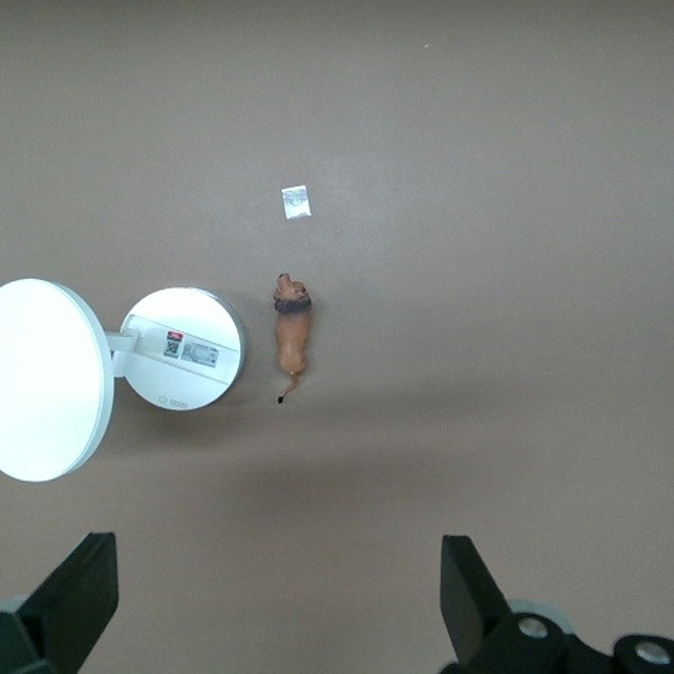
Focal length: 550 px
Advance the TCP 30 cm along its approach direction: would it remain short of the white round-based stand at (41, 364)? No.
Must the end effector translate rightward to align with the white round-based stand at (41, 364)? No.
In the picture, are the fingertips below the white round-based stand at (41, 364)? Yes.
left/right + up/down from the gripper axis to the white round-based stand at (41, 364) 14.4 cm to the left and 3.5 cm up.
